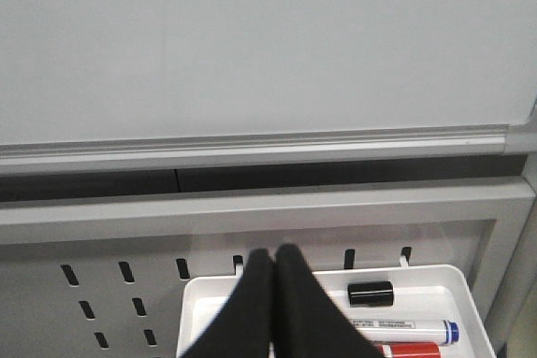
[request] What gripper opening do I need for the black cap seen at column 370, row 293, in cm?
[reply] 1.8 centimetres
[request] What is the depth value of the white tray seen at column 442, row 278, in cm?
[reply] 33.4 centimetres
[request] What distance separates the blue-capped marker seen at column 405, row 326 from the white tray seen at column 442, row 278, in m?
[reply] 0.049 metres
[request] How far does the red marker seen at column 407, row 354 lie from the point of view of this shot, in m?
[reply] 0.294 metres
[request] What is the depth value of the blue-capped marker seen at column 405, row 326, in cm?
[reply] 31.0 centimetres
